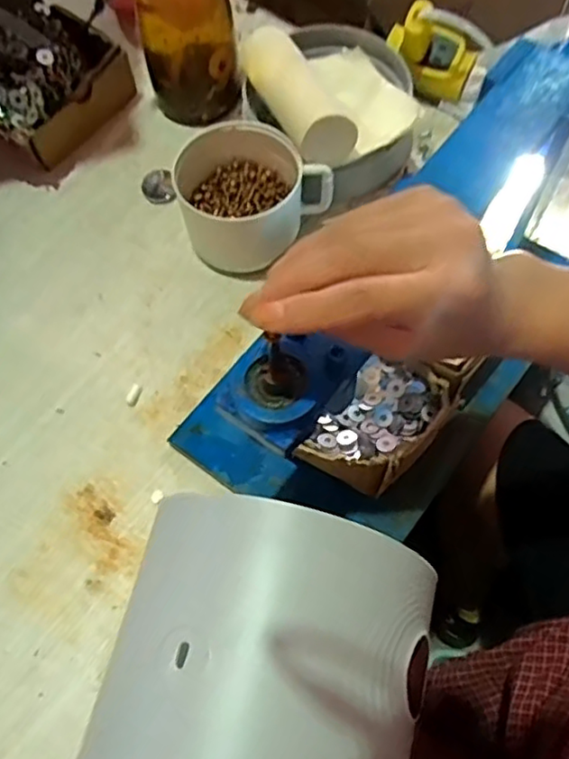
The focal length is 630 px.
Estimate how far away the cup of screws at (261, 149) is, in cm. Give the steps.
Edge pixels: (192, 250), (295, 149)
Actual size ≈ 13.0 cm
Size in pixels = √((295 − 192)² + (250 − 149)²) = 144 px
Depth = focal length × actual size / size in pixels = 630 × 13.0 / 144 = 56.9 cm
